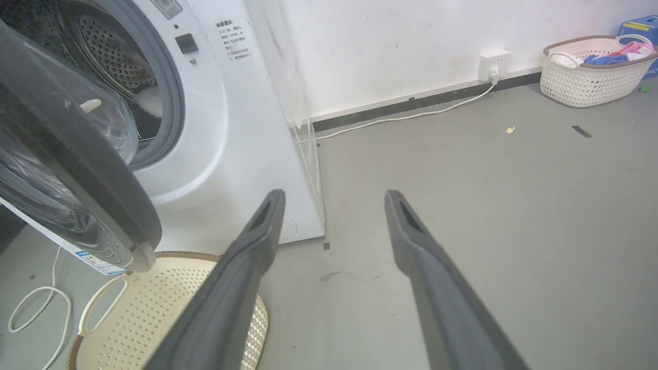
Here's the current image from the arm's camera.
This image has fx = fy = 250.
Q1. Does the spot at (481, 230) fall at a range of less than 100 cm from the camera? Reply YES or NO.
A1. YES

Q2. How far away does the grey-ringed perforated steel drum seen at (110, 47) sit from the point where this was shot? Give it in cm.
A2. 64.5 cm

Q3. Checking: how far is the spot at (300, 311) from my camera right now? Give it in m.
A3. 0.525 m

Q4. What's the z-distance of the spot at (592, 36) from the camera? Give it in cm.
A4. 82.7 cm

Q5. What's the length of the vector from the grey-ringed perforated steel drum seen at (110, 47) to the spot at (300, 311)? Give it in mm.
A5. 831 mm

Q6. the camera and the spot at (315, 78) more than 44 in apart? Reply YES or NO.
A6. NO

